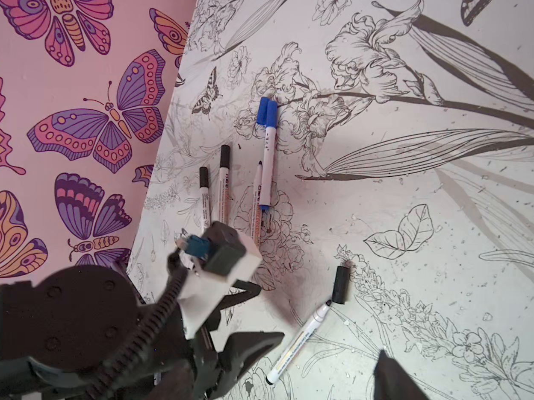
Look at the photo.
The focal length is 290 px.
Operator: If the photo is rotated 90 degrees clockwise, which ends up farther right: the blue cap at pixel [266, 100] or the black pen cap at pixel [343, 271]? Answer in JSON.
Robot: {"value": "the blue cap"}
Operator: If detections are sorted by top-left-origin y in descending order, which comes first, the black pen cap at pixel [343, 271] or the blue cap at pixel [266, 100]? Answer in JSON.
Robot: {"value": "the black pen cap"}
